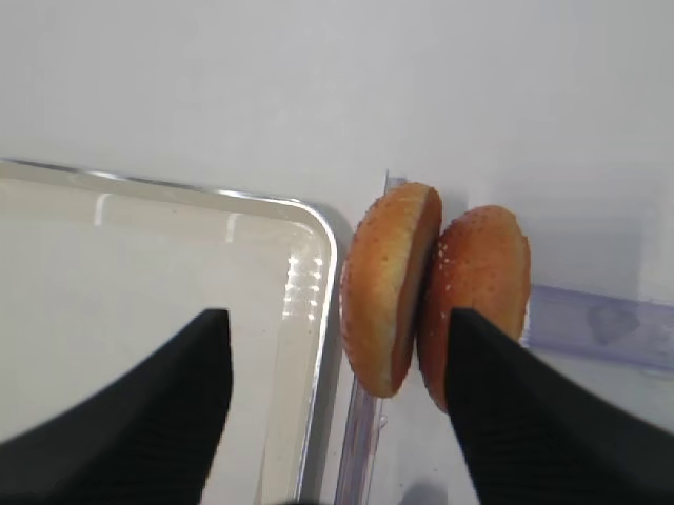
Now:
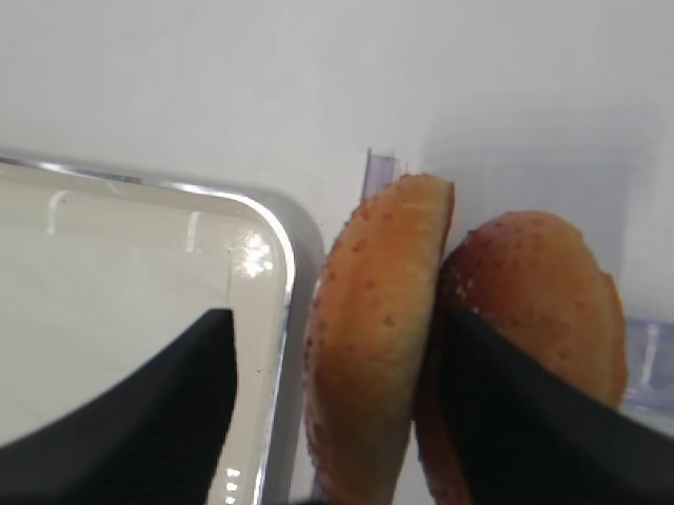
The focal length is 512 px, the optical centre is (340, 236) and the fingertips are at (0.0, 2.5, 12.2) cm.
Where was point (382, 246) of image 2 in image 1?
[384, 220]
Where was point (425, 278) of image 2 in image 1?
[407, 236]
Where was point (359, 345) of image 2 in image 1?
[369, 272]
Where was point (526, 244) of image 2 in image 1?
[477, 220]
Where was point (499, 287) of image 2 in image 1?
[460, 245]
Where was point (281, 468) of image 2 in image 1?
[326, 401]
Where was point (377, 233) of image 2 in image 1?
[382, 213]
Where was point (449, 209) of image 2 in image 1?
[430, 204]
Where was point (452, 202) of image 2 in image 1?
[436, 201]
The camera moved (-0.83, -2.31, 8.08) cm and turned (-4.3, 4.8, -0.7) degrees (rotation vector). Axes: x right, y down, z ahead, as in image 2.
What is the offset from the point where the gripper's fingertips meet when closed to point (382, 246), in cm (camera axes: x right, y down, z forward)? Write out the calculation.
In image 1: (384, 220)
Lens distortion: small
Without the rotation = (384, 220) rotated by (4.3, -4.8, 0.7) degrees = (342, 182)
Shift in y = 182 − 246 = -64 px
Pixels from centre = 182 − 236 = -54 px
Depth = (focal length × move down − pixels from centre × move ahead) ÷ shift = (512 × (-2.31) − (-54) × 8.08) ÷ (-64) = (-1182.72 − (-436.32)) ÷ (-64) = -746.4 ÷ (-64) = 11.7 cm
Right of the camera = (x − centre x) × depth ÷ focal length = (382 − 340) × 11.7 ÷ 512 = 1.0 cm
Down from the camera = (y − centre y) × depth ÷ focal length = (246 − 236) × 11.7 ÷ 512 = 0.2 cm
From the fingertips = (right, down, depth) − fingertips = (1.0, 0.2, 11.7) − (0.0, 2.5, 12.2) = (1.0, -2.3, -0.5) cm
Would the fingertips close on that exact spot? no
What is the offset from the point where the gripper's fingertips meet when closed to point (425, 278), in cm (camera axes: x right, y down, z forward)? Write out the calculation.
In image 1: (407, 236)
Lens distortion: small
Without the rotation = (407, 236) rotated by (4.3, -4.8, 0.7) degrees = (364, 198)
Shift in y = 198 − 278 = -80 px
Pixels from centre = 198 − 236 = -38 px
Depth = (focal length × move down − pixels from centre × move ahead) ÷ shift = (512 × (-2.31) − (-38) × 8.08) ÷ (-80) = (-1182.72 − (-307.04)) ÷ (-80) = -875.68 ÷ (-80) = 10.9 cm
Right of the camera = (x − centre x) × depth ÷ focal length = (425 − 340) × 10.9 ÷ 512 = 1.8 cm
Down from the camera = (y − centre y) × depth ÷ focal length = (278 − 236) × 10.9 ÷ 512 = 0.9 cm
From the fingertips = (right, down, depth) − fingertips = (1.8, 0.9, 10.9) − (0.0, 2.5, 12.2) = (1.8, -1.6, -1.3) cm
Would the fingertips close on that exact spot? no
